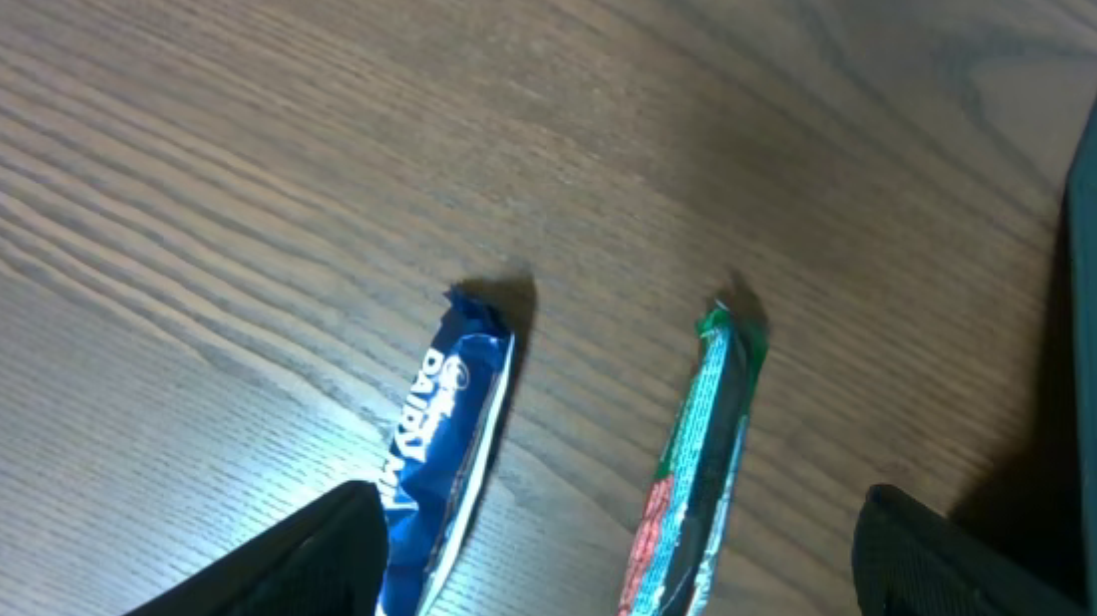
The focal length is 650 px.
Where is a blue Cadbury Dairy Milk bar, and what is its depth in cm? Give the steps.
Pixel: (443, 435)
Edge pixels: (388, 458), (479, 486)
Size in the image = √((479 - 388)² + (486 - 458)²) = 95 px
Actual size ≈ 3.7 cm
Depth = focal length · actual size / size in the image = 650 · 3.7 / 95 = 25.3 cm
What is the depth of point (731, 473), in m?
0.244
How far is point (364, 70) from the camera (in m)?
0.265
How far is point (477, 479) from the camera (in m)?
0.257
